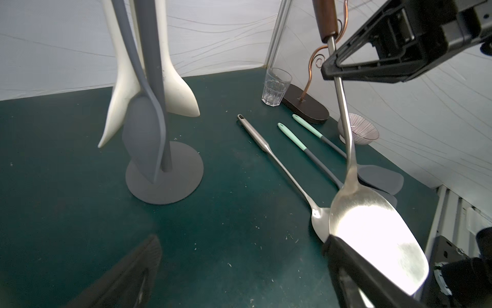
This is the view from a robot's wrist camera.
### Is the gripper more to the left than the handle near x=286, y=131 is? Write 1 for yes and 0 for no.
1

### After going 500 mm forward, am I still short of the handle near x=286, y=131? Write 1 for yes and 0 for no.
0

